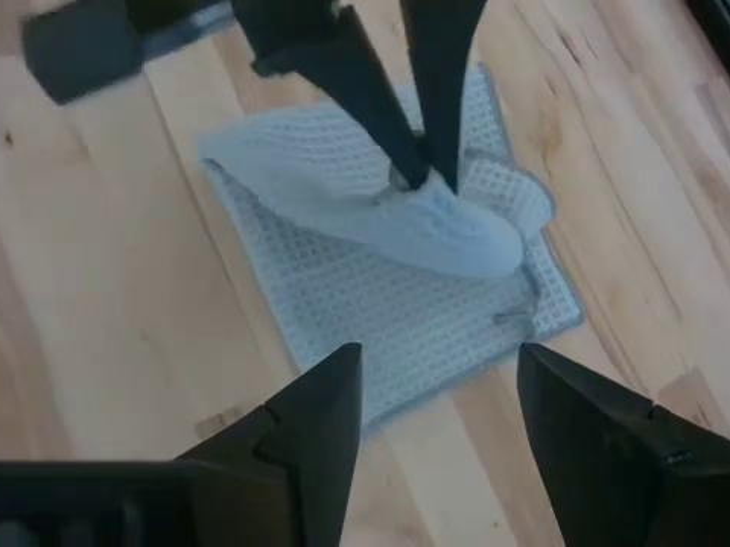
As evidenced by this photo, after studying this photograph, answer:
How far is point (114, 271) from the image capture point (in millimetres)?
265

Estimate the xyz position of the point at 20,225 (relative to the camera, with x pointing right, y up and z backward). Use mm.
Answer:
(-176, 25, -261)

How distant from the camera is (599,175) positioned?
1.142 ft

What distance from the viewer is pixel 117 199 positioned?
10.81 inches

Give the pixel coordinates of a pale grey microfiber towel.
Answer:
[408, 274]

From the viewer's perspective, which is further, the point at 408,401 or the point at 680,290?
the point at 680,290

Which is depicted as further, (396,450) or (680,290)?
(680,290)

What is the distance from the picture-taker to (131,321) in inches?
10.24

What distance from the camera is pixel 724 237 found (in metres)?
0.358

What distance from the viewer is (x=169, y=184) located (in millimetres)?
282

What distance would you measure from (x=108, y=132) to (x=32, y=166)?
4.1cm

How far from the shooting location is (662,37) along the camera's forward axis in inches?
15.75

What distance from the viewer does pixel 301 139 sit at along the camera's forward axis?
11.92 inches

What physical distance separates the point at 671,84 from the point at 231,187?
0.359 m

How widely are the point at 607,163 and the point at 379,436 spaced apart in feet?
0.840

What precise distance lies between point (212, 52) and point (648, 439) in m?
0.322

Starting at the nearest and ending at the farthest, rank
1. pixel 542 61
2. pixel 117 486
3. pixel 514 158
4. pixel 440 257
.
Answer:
1. pixel 117 486
2. pixel 440 257
3. pixel 514 158
4. pixel 542 61

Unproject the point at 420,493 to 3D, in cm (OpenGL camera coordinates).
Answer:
(3.1, -12.0, -26.6)
